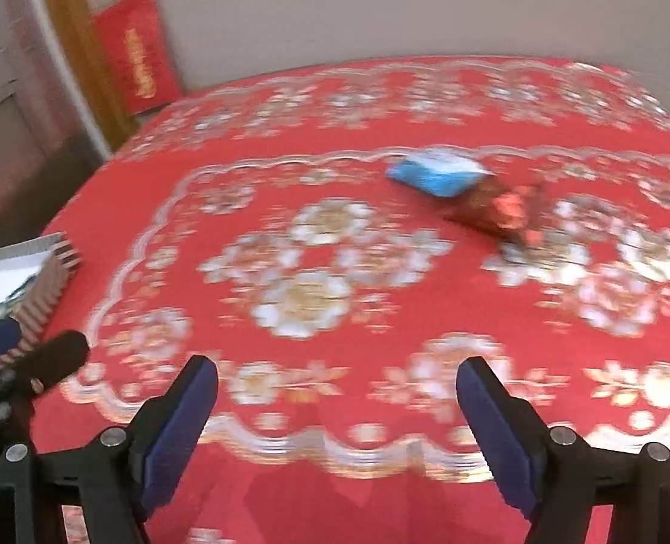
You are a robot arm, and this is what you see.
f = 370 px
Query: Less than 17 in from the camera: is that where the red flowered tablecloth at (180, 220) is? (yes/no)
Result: Yes.
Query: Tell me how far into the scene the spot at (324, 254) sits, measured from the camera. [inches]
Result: 10.2 in.
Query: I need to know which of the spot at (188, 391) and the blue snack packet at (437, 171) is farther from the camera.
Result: The blue snack packet at (437, 171).
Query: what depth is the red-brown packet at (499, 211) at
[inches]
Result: 8.5 in.
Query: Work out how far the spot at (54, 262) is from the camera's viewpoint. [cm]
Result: 28.1 cm.
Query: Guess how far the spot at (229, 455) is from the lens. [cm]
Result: 17.3 cm.
